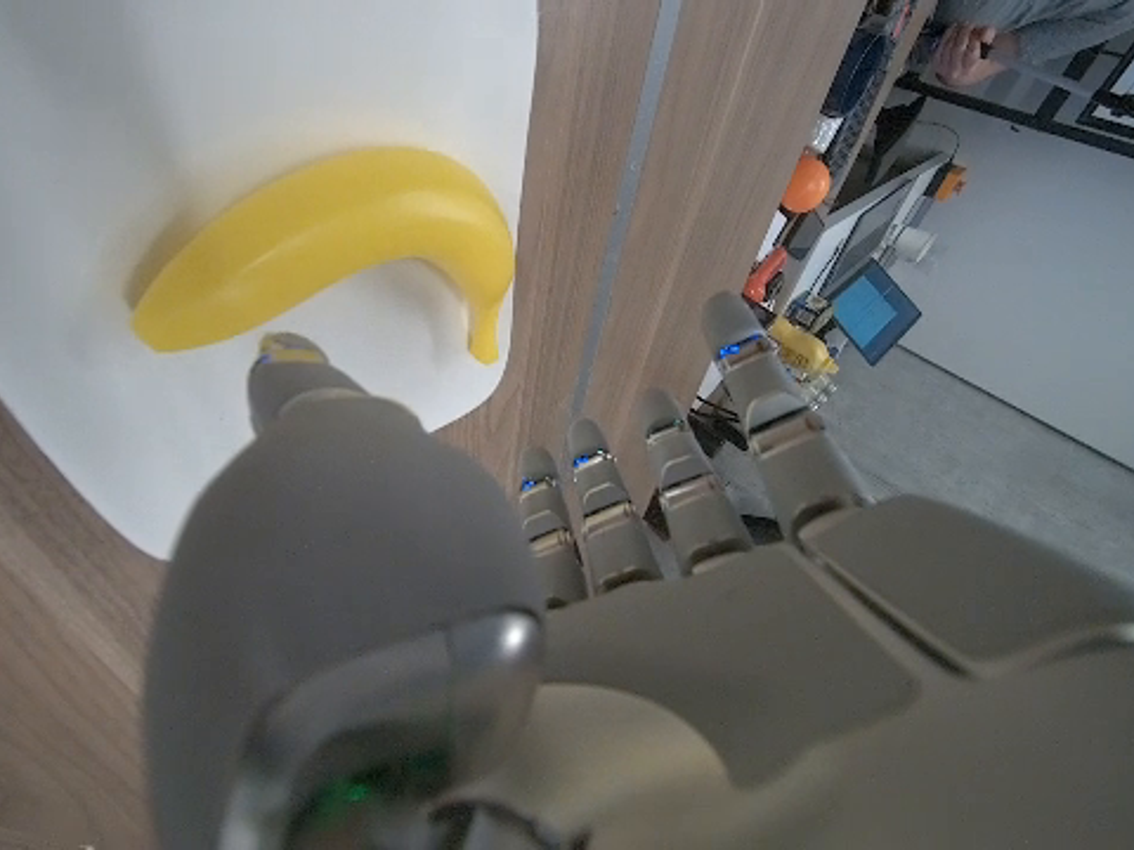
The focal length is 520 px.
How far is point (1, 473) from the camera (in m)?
0.184
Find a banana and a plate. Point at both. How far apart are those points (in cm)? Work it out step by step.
Banana: pixel (329, 242), depth ≈ 17.9 cm
Plate: pixel (29, 142), depth ≈ 12.9 cm
Difference in the image plane ≈ 5.7 cm
Depth difference = 17.9 - 12.9 = 5.0 cm
Straight-line distance = sqrt(difference in the image plane^2 + depth difference^2) = sqrt(5.7^2 + 5.0^2) = 7.6 cm
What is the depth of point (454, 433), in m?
0.361
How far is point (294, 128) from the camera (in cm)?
17.4
